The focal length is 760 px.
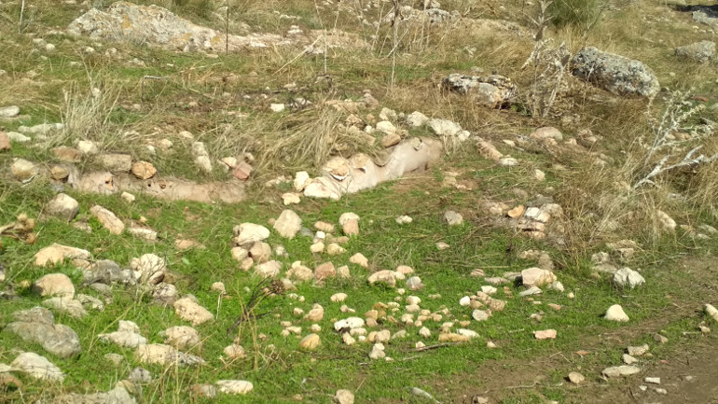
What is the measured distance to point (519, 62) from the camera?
755cm

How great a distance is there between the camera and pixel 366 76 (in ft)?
21.0

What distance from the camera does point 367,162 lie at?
16.1 feet

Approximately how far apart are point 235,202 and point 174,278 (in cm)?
91

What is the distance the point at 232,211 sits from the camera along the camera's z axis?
13.7 feet

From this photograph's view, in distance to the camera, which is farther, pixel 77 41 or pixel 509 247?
pixel 77 41

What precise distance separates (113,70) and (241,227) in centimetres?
251

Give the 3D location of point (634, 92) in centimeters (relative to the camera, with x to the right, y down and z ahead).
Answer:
(256, -101, 713)

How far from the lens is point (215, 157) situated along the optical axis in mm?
4504

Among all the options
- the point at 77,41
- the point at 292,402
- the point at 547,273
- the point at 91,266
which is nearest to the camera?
the point at 292,402

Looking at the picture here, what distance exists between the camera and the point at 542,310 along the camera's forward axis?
367cm

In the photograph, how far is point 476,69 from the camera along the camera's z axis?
7.02 metres

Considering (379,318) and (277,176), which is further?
(277,176)

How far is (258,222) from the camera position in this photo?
414cm

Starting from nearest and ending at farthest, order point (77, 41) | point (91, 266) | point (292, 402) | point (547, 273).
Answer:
point (292, 402)
point (91, 266)
point (547, 273)
point (77, 41)

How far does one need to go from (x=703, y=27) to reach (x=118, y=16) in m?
9.58

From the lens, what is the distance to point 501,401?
289cm

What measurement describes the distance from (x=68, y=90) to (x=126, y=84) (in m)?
0.47

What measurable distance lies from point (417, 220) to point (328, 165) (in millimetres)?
693

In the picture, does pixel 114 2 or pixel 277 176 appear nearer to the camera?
pixel 277 176

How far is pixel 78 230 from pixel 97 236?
0.09 metres

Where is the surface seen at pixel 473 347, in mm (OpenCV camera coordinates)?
(493, 629, 3282)

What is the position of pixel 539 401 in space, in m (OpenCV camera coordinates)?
(0.69, 0.76, 2.90)
